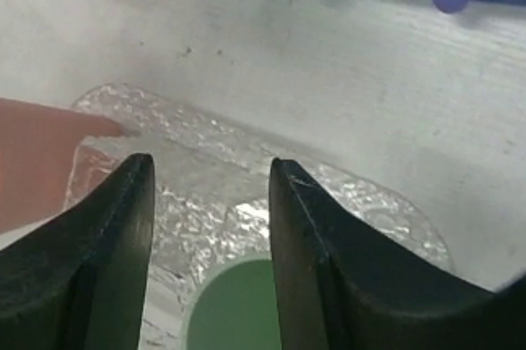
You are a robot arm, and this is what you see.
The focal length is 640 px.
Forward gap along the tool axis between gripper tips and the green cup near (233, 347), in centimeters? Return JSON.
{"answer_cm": 1.7}
